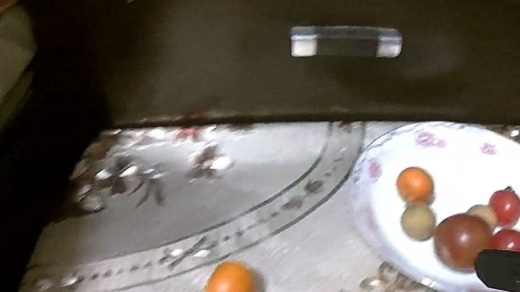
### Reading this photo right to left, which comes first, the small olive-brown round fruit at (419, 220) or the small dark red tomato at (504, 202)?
the small dark red tomato

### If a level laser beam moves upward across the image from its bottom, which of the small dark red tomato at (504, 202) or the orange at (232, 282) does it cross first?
the orange

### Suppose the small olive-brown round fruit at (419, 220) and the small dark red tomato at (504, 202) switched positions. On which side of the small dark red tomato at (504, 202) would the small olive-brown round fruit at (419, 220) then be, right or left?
right

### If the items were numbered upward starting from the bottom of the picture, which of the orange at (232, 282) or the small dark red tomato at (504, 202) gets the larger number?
the small dark red tomato

